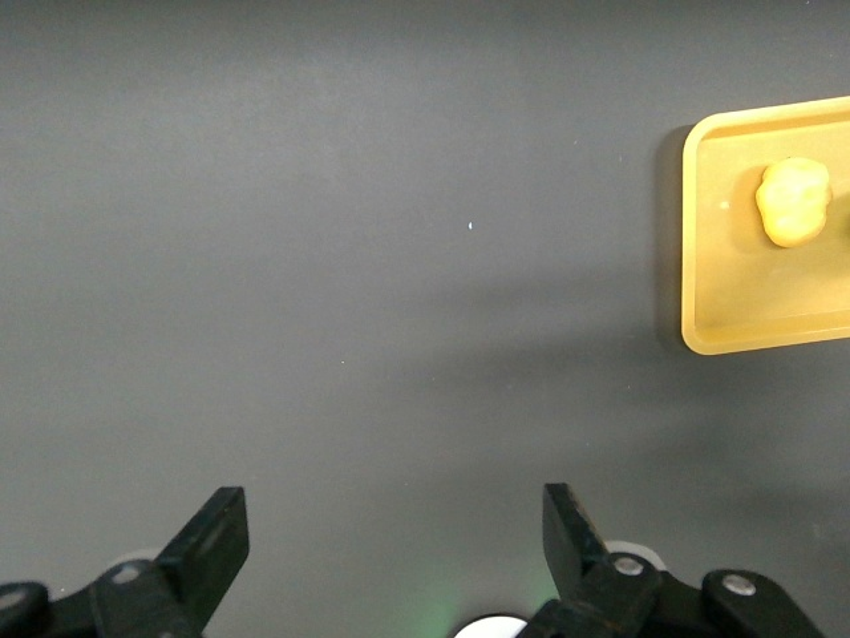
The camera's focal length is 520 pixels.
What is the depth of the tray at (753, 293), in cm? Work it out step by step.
Physical size ~ 26.5 cm
Edges: (765, 108), (765, 347)
Apparent size = 347 - 108 = 239 px
Distance from the camera = focal length * physical size / apparent size = 520 * 26.5 / 239 = 57.7 cm
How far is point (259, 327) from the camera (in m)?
0.601
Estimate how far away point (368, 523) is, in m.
0.674
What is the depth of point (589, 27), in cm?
52.5
